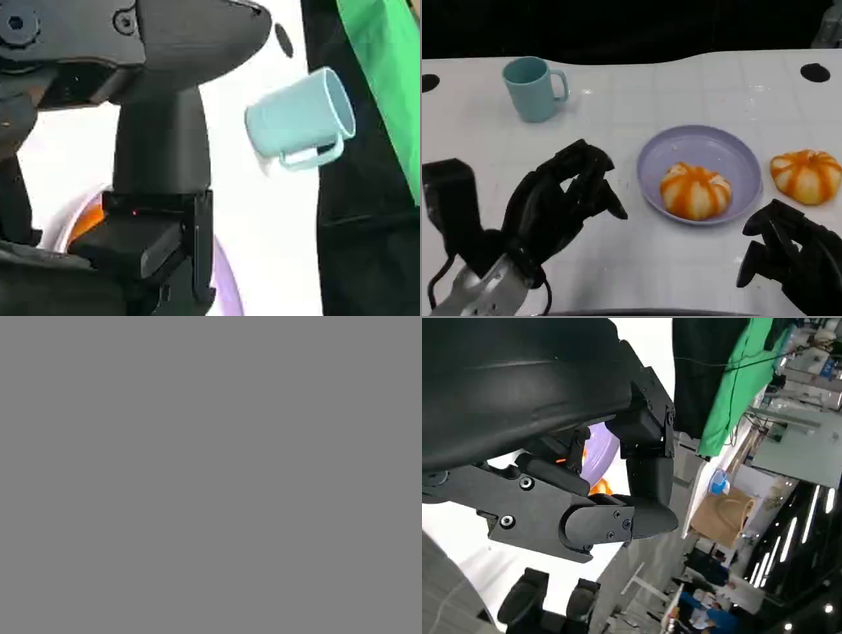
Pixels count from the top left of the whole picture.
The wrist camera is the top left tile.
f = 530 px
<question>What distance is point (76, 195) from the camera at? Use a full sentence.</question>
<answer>Measured from the camera, point (76, 195) is 30.6 cm away.</answer>
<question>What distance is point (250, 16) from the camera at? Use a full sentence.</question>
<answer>Measured from the camera, point (250, 16) is 9.7 cm away.</answer>
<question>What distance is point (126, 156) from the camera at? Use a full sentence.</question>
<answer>Measured from the camera, point (126, 156) is 10.5 cm away.</answer>
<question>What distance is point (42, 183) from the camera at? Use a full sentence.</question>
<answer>Measured from the camera, point (42, 183) is 29.0 cm away.</answer>
